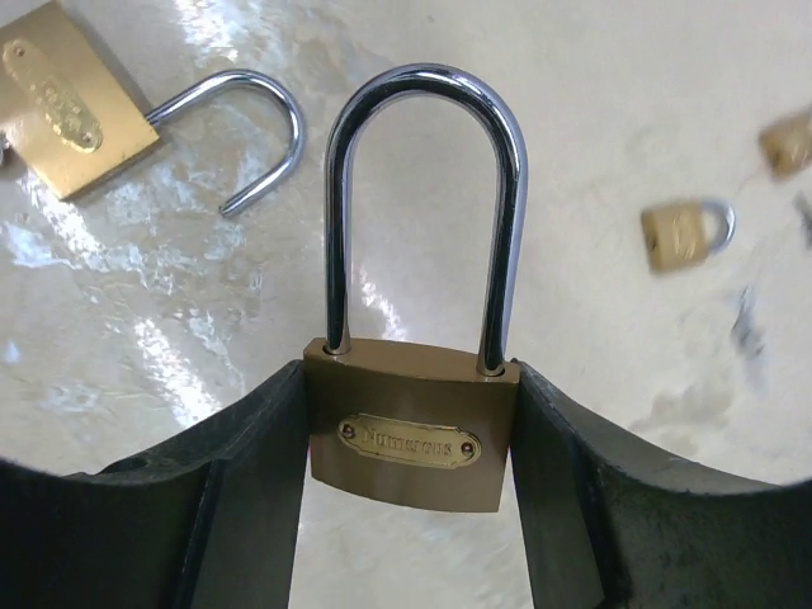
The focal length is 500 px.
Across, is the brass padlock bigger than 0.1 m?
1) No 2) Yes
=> 1) No
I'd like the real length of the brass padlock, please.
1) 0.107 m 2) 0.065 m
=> 1) 0.107 m
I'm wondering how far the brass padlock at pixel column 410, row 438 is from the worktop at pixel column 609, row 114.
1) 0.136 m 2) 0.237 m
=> 2) 0.237 m
